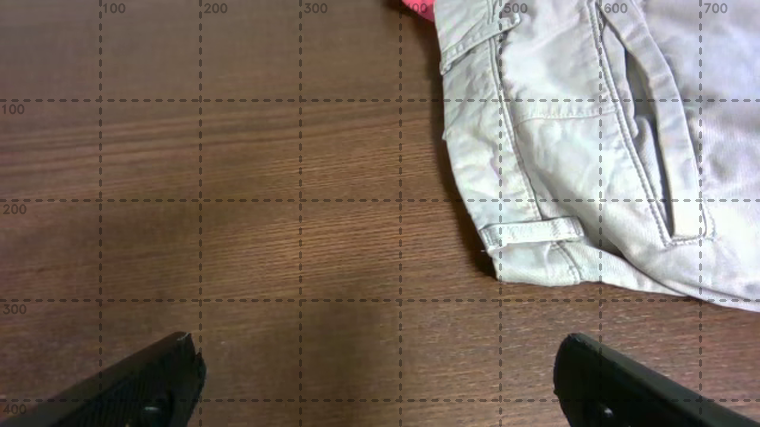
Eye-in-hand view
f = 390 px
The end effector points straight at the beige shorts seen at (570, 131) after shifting 10 centimeters to the right and 3 centimeters up.
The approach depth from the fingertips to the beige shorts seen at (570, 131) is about 12 centimeters.
